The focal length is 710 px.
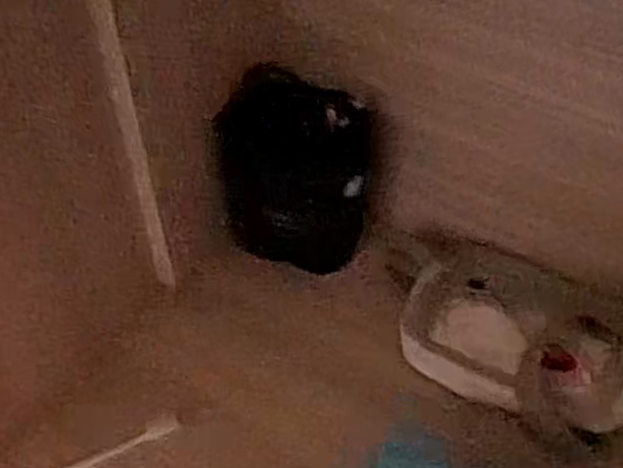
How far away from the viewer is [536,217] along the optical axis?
2.278 feet

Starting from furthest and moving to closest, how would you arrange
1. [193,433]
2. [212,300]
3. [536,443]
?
[212,300] > [193,433] > [536,443]

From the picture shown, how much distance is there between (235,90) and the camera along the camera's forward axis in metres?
0.694

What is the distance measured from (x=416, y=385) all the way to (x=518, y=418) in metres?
0.095

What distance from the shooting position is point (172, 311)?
733mm

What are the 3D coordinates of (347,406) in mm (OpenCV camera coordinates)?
(33, 158, 654)

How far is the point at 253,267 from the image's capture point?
78.9 cm

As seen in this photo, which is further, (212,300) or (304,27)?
(212,300)

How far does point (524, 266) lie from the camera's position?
2.337 feet

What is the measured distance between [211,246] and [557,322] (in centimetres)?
35.5

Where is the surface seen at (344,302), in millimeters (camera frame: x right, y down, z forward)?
(34, 72, 753)

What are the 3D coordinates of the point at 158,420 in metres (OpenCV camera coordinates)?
(-0.140, 0.170, 0.654)

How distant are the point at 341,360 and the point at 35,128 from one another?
13.80 inches

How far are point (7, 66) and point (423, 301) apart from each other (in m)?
0.416

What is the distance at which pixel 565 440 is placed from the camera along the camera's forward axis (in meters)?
0.587

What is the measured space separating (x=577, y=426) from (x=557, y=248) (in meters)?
0.181

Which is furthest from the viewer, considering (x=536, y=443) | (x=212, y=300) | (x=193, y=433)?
(x=212, y=300)

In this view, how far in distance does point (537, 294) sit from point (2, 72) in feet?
1.683

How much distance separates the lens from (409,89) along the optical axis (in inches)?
26.86

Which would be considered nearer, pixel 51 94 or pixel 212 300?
pixel 51 94

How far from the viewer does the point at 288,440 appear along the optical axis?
644 mm

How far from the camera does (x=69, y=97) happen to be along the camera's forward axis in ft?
2.068

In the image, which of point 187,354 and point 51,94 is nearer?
point 51,94
